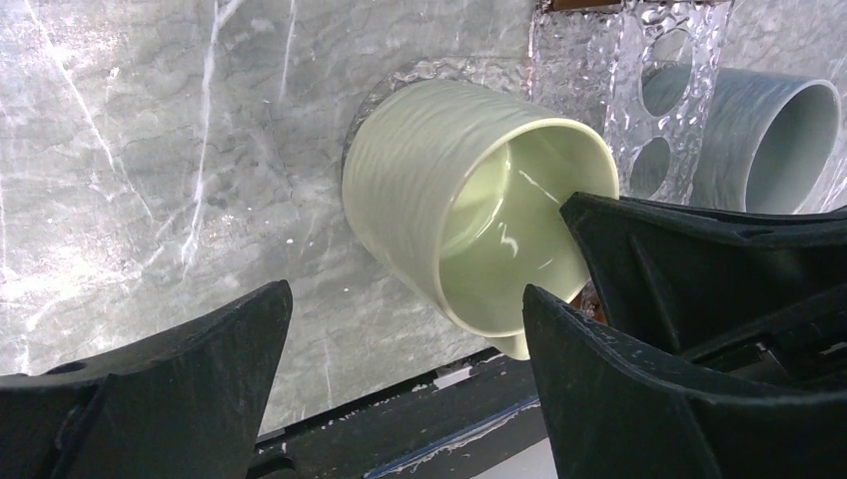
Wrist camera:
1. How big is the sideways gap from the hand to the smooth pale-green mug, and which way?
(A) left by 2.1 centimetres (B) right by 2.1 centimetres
B
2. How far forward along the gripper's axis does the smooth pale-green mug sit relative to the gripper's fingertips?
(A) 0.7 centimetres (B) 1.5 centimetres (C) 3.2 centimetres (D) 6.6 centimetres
C
